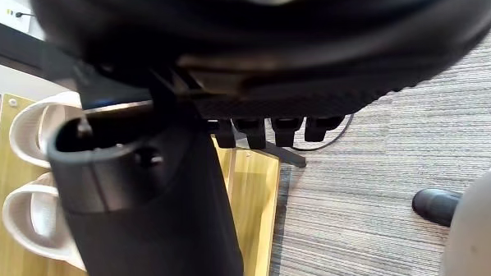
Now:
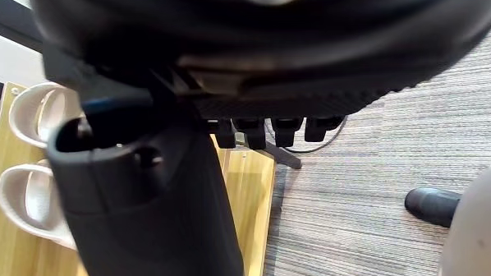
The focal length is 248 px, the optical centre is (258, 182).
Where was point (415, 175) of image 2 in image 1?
[423, 175]
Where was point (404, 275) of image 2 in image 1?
[410, 275]
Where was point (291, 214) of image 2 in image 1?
[296, 213]
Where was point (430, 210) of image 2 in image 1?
[438, 212]
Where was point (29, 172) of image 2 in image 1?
[33, 193]
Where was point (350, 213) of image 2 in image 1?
[356, 213]
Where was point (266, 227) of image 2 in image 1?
[272, 227]
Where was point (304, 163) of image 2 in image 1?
[309, 162]
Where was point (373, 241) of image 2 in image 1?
[379, 242]
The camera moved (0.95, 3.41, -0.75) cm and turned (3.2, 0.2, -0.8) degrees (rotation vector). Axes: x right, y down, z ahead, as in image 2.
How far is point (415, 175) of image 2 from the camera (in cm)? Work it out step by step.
Same point in image 1: (423, 175)
Lens distortion: small
Without the rotation = (423, 175) rotated by (-3.2, -0.2, 0.8) degrees = (422, 191)
Parallax in y = 191 - 175 = 16 px
Pixels from centre = 191 - 182 = 9 px
Depth = (focal length * move down - pixels from centre * move ahead) / parallax = (248 * 3.41 - 9 * (-0.75)) / 16 = (845.68 - (-6.75)) / 16 = 852.43 / 16 = 53.3 cm
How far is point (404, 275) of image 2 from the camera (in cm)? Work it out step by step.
Same point in image 1: (410, 275)
Lens distortion: small
Without the rotation = (410, 275) rotated by (-3.2, -0.2, 0.8) degrees = (411, 293)
Parallax in y = 293 - 275 = 18 px
Pixels from centre = 293 - 182 = 111 px
Depth = (focal length * move down - pixels from centre * move ahead) / parallax = (248 * 3.41 - 111 * (-0.75)) / 18 = (845.68 - (-83.25)) / 18 = 928.93 / 18 = 51.6 cm
